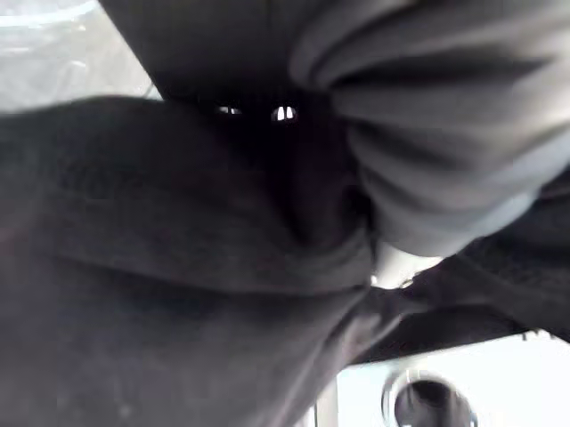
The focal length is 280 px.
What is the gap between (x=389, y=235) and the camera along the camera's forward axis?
7.0cm

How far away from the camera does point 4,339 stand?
0.062 meters

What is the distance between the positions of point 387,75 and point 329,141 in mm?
29

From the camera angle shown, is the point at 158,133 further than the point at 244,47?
Yes

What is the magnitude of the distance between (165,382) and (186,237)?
36 mm

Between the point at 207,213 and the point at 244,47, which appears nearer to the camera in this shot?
the point at 244,47

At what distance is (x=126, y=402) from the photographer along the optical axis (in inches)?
2.54

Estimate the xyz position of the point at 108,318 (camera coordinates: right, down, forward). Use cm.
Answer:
(-4.5, 2.2, 6.9)

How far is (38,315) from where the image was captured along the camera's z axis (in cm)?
6.6

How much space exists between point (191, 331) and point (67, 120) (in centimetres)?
7.1

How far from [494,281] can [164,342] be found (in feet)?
0.335

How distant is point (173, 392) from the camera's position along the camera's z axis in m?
0.068

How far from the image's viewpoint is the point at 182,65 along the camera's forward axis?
61 millimetres

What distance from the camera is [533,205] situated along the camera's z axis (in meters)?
0.067

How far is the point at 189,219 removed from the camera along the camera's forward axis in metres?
0.076

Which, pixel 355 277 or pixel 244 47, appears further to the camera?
pixel 355 277

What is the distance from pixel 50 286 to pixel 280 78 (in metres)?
0.075

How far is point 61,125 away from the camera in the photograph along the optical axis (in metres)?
0.079

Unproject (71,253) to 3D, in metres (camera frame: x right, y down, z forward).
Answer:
(-0.057, 0.006, 0.073)

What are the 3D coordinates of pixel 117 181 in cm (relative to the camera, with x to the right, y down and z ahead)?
(-4.7, -1.3, 7.6)

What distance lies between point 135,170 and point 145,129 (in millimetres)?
14
